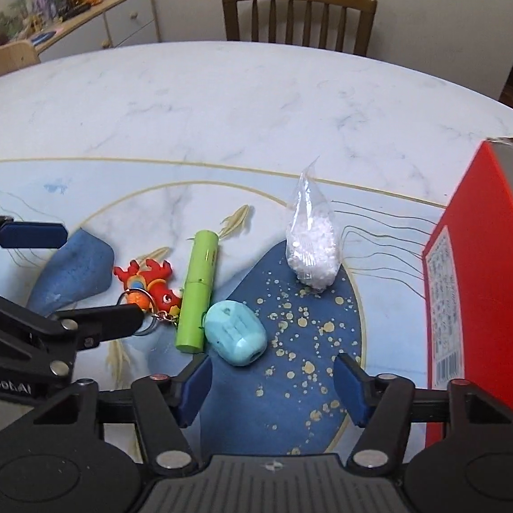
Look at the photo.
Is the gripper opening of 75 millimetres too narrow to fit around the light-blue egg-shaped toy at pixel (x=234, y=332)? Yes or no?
no
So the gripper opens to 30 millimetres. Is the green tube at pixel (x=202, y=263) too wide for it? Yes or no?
no
